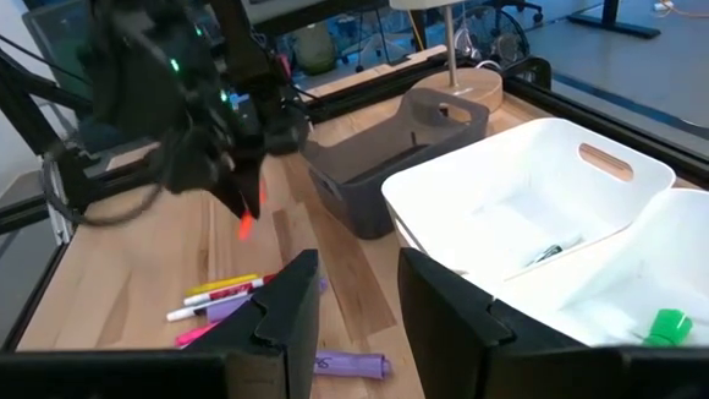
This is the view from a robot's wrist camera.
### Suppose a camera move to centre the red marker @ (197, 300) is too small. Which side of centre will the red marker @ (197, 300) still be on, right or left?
left

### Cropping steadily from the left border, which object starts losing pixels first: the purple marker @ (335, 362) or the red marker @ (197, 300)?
the red marker

